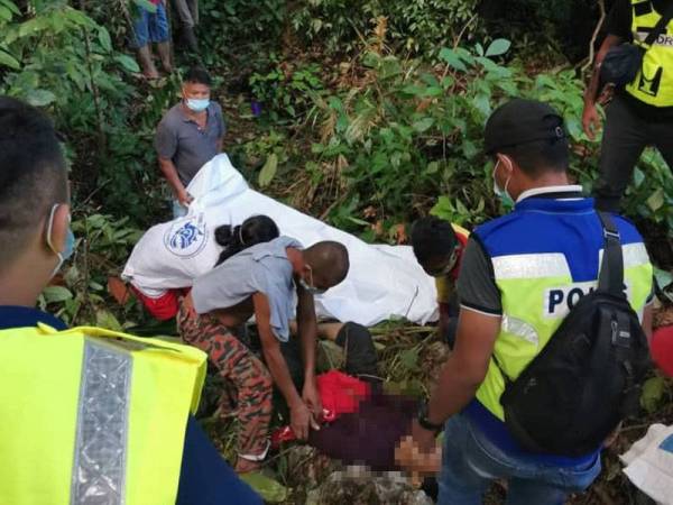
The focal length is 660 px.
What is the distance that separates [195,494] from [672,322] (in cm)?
293

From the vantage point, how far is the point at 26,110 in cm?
104

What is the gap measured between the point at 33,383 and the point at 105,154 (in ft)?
12.3

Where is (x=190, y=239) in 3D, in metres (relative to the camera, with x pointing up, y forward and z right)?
(0.07, 3.44, -0.76)

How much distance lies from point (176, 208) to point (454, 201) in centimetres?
169

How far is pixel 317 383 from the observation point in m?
3.05

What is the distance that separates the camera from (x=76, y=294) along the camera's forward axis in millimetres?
3449

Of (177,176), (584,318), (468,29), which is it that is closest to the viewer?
(584,318)

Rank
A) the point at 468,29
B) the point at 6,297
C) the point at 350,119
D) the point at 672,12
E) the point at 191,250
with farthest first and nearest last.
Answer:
1. the point at 468,29
2. the point at 350,119
3. the point at 191,250
4. the point at 672,12
5. the point at 6,297

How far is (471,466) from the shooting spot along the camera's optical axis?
1.97 meters

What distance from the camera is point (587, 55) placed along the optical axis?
240 inches

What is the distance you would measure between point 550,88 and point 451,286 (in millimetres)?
1756

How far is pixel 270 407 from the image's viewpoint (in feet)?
9.43

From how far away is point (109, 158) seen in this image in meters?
4.20

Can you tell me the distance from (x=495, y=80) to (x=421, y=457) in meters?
2.49

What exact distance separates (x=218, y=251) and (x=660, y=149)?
2.16 metres

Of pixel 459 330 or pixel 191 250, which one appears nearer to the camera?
pixel 459 330

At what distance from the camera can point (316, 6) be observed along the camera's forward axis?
278 inches

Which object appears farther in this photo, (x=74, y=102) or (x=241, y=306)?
(x=74, y=102)

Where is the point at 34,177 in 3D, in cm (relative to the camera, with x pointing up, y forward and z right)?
(11, 99, -45)

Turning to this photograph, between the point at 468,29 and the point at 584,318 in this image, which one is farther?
the point at 468,29

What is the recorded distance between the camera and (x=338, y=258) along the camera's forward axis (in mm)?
2689

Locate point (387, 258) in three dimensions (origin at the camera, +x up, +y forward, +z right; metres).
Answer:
(-0.04, 3.80, 0.29)
